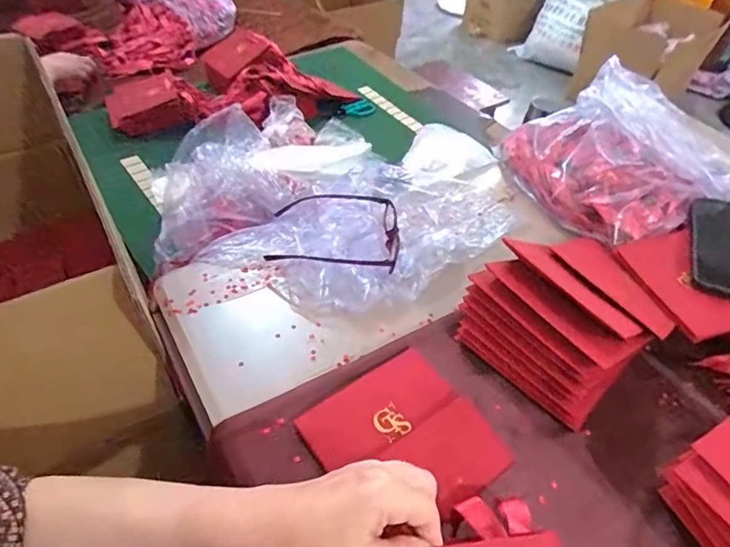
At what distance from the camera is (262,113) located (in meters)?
1.23

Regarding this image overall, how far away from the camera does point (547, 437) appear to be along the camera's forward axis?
0.45 m

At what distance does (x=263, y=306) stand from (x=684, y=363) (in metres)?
0.45

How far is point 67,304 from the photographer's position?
0.47 m

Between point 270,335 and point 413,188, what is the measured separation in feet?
0.94

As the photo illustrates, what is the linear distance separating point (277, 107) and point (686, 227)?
82.6 centimetres

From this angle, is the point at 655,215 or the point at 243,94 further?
the point at 243,94

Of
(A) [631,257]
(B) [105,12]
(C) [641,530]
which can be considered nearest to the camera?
(C) [641,530]

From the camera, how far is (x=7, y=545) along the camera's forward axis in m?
0.31

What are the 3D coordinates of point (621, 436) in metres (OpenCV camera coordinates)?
(0.236, 0.150, 0.454)

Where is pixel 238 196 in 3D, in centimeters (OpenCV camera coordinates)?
(-17.7, -10.8, 70.2)

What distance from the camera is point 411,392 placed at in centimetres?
46.2

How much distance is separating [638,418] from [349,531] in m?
0.32

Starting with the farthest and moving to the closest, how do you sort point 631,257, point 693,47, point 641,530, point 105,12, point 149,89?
point 693,47 > point 105,12 > point 149,89 > point 631,257 > point 641,530

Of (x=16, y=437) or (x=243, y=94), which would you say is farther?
(x=243, y=94)

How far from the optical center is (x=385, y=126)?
138.0 centimetres

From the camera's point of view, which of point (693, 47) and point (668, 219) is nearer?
point (668, 219)

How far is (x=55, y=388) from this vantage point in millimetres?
503

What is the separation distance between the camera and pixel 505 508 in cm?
38.1

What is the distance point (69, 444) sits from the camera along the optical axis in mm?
520

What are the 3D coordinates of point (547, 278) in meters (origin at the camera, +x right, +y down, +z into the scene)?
(0.186, 0.006, 0.505)

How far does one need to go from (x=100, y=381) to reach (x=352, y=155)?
66.4 cm

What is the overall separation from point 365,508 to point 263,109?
1.10 meters
